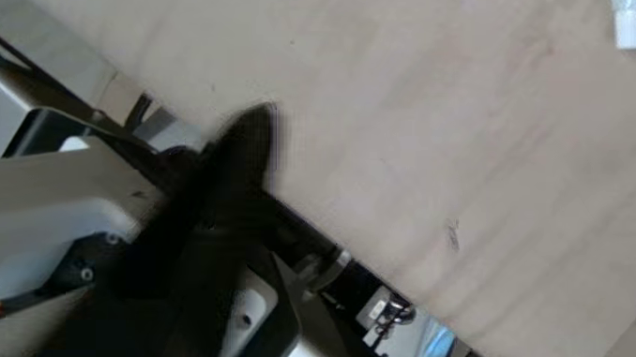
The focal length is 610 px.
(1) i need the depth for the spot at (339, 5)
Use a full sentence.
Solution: Seen from the camera, the spot at (339, 5) lies at a depth of 22.6 cm.
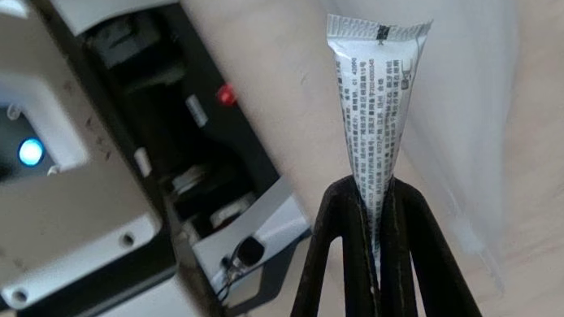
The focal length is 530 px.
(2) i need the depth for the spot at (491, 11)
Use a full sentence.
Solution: Seen from the camera, the spot at (491, 11) lies at a depth of 21.1 cm.
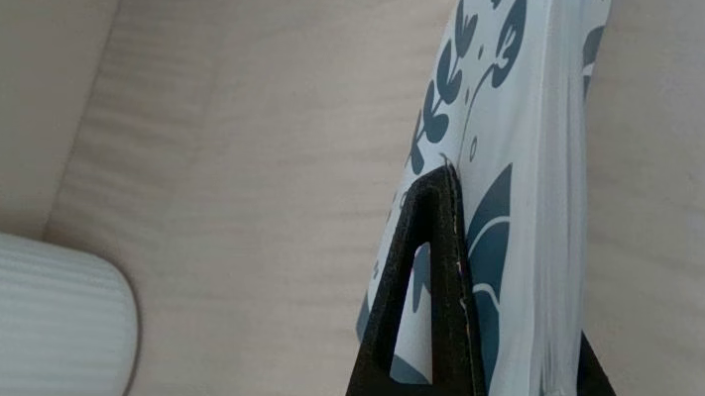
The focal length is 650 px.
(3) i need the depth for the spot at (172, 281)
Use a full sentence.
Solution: Seen from the camera, the spot at (172, 281) lies at a depth of 29.8 cm.
